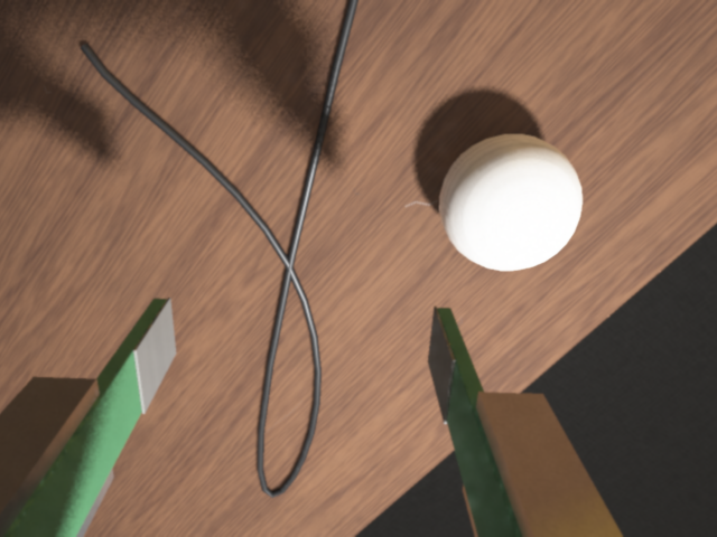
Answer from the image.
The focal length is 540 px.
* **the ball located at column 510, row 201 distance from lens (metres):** 0.211
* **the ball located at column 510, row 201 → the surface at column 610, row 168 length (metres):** 0.085
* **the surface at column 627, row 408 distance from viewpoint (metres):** 1.316
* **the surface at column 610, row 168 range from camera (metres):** 0.266
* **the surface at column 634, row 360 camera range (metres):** 1.262
